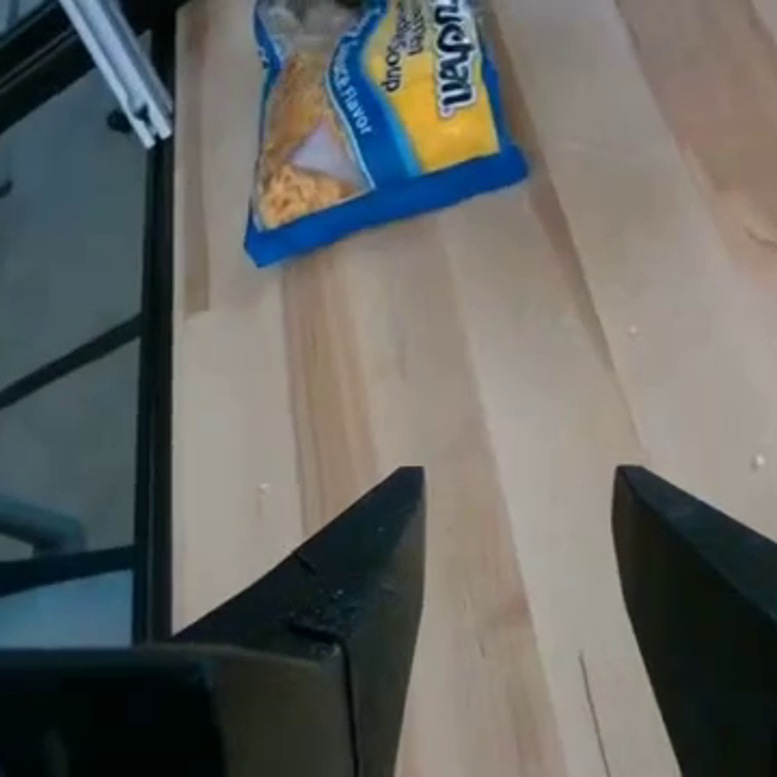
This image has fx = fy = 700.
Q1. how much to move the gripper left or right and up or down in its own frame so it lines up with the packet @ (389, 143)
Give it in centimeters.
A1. 4.2 cm to the left / 4.9 cm up

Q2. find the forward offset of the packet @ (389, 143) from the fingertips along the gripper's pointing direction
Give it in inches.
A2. 7.5 in

